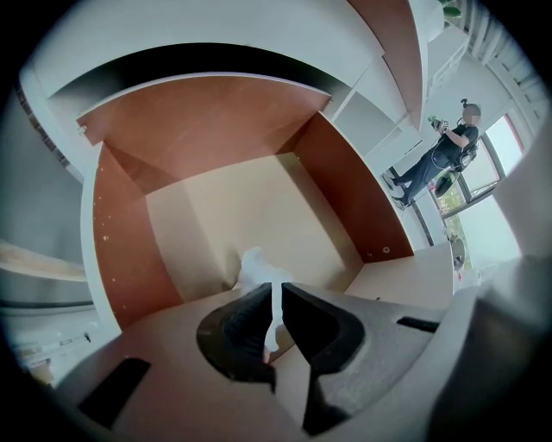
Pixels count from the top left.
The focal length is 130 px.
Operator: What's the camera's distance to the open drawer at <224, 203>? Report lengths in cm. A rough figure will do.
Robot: 17 centimetres
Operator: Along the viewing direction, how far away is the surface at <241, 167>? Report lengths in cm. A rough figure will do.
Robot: 20 centimetres
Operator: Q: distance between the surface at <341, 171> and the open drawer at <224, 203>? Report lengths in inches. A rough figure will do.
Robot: 7 inches
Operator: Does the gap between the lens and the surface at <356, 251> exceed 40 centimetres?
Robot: Nope
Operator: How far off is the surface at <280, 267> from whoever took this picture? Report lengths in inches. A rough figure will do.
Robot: 7 inches
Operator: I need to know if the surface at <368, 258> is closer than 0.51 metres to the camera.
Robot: Yep
